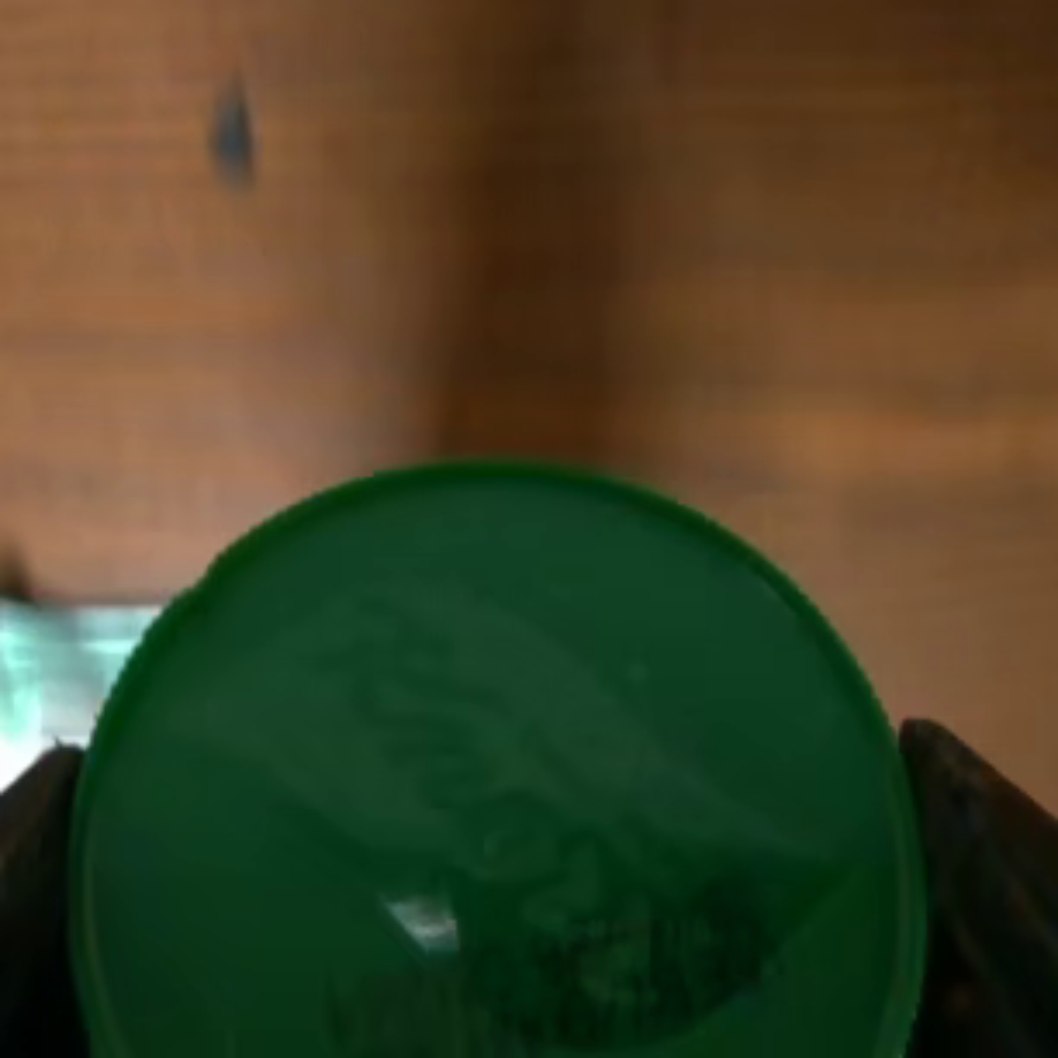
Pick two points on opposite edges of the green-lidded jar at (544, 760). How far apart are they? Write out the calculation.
Actual size ≈ 5.6 cm
Opposite edges: (88, 760), (897, 760)
Apparent size = 897 - 88 = 809 px
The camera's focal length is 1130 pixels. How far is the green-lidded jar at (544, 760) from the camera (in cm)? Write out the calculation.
Depth = focal length · actual size / apparent size = 1130 · 5.6 / 809 = 7.8 cm
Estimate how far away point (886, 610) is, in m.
0.225
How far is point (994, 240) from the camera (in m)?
0.221
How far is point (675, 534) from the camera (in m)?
0.083
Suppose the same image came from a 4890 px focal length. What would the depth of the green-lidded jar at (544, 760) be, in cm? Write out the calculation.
Depth = focal length · actual size / apparent size = 4890 · 5.6 / 809 = 33.8 cm
